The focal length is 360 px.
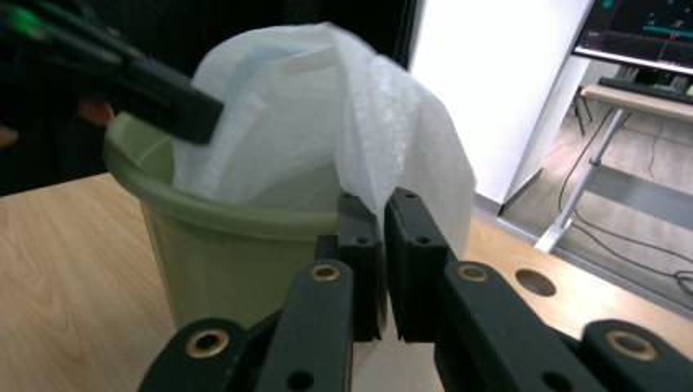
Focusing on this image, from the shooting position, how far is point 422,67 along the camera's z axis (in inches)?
71.29

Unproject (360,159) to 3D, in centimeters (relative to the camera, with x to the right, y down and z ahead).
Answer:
(0.4, -1.1, 10.3)

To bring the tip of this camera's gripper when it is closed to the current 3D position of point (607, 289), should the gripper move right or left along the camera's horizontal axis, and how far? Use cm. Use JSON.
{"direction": "right", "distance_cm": 33.3}

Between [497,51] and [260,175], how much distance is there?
1725 mm

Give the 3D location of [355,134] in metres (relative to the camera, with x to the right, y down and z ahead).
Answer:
(0.003, -0.018, 0.106)

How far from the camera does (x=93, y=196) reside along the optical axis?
47.1 cm

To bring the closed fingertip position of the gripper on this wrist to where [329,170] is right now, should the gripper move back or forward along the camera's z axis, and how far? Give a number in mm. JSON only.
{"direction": "forward", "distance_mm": 38}

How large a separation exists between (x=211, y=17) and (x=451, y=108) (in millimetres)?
1171

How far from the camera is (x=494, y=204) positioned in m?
1.81

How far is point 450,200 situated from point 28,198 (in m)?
0.54

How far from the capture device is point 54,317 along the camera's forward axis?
0.31 m

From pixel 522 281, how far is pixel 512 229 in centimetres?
140.3

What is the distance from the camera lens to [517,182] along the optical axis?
1.87 m

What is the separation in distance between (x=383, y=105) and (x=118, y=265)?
1.239 feet

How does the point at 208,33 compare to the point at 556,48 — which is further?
the point at 556,48

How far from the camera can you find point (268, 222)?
145 mm

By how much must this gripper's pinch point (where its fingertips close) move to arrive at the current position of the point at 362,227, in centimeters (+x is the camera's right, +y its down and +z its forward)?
(-0.5, 0.1, -2.5)

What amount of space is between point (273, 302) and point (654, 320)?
485 mm

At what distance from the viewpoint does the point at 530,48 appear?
151.9cm

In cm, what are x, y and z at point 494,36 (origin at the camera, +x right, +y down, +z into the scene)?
(66.2, -70.8, 157.4)

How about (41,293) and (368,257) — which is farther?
(41,293)

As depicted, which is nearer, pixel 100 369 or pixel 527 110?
pixel 100 369

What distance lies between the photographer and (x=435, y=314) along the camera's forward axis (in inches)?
3.05

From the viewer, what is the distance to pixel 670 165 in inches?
111.81

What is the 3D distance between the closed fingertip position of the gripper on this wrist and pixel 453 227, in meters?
0.05

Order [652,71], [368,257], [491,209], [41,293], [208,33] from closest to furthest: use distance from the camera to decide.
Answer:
[368,257]
[41,293]
[208,33]
[652,71]
[491,209]

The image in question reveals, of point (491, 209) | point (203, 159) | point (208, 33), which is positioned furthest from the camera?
point (491, 209)
